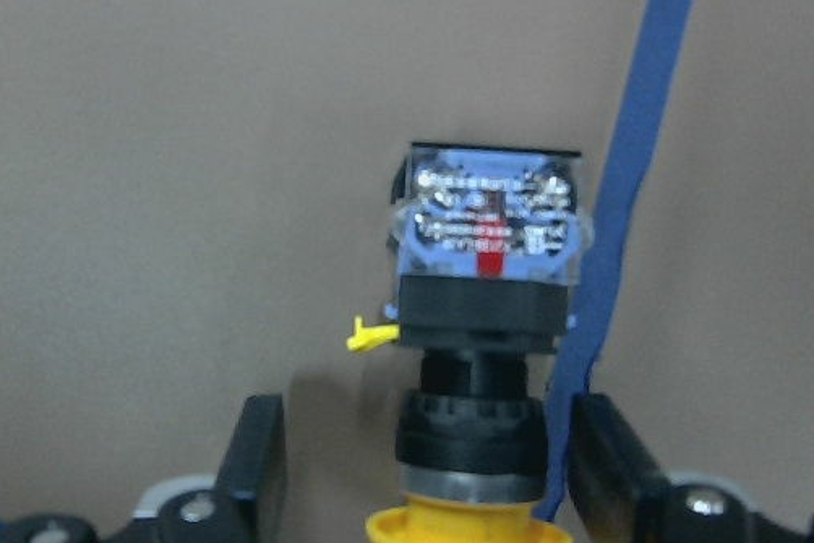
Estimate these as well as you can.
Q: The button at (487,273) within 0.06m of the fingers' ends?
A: yep
